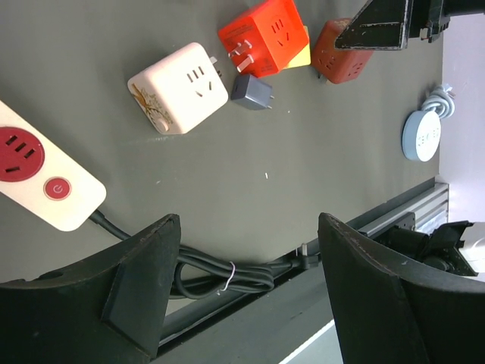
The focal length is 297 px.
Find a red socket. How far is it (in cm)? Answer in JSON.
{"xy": [16, 155], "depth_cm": 19.8}
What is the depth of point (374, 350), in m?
0.082
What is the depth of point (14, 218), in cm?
22.5
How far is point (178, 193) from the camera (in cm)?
30.6
